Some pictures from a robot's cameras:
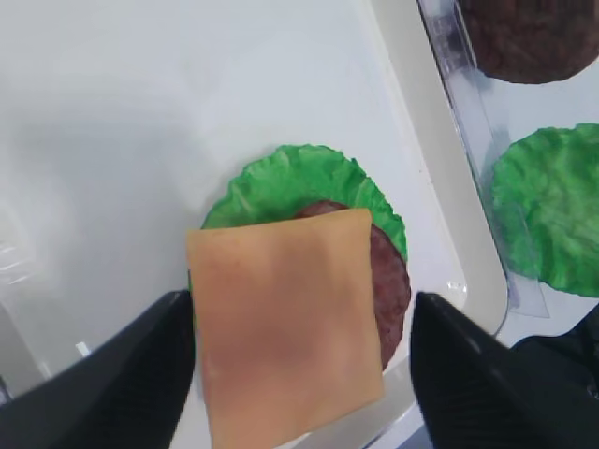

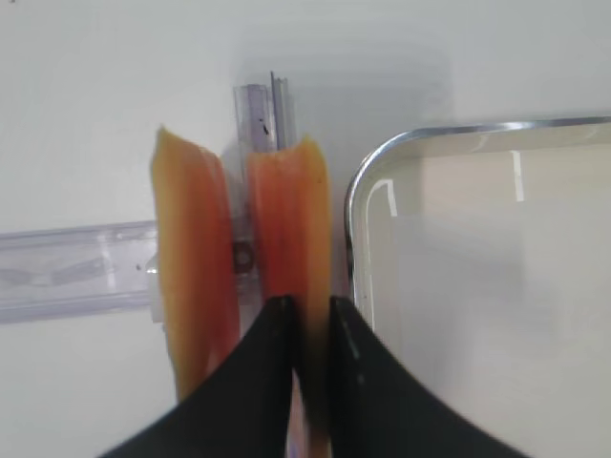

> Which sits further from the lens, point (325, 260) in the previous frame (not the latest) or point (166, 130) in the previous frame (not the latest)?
Point (166, 130) in the previous frame (not the latest).
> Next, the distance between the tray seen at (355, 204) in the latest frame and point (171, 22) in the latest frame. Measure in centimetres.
10 cm.
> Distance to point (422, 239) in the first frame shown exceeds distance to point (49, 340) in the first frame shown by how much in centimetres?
10 cm.
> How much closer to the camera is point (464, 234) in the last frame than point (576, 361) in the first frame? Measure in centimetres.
107 cm.
